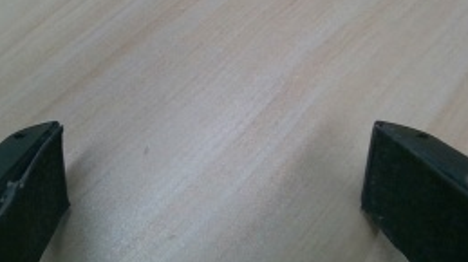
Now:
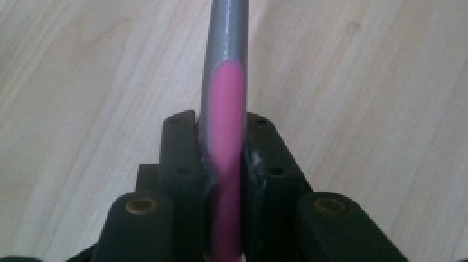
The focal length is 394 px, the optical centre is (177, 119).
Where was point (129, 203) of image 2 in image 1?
on the gripper
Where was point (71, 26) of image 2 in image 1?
out of view
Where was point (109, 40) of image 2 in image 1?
out of view
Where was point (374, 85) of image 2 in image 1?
out of view
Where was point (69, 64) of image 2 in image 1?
out of view
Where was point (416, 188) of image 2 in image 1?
out of view
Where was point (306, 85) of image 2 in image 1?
out of view
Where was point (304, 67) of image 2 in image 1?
out of view
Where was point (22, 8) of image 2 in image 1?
out of view
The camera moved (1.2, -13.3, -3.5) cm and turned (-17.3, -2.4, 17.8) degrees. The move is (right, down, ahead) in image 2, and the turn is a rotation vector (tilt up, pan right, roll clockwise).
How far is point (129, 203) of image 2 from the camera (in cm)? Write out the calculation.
Match in image 1: it moves with the camera, so can't triangulate
Depth ≈ 7.1 cm
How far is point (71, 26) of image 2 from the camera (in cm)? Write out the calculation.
Match in image 1: out of view, so can't triangulate
Depth ≈ 17.7 cm
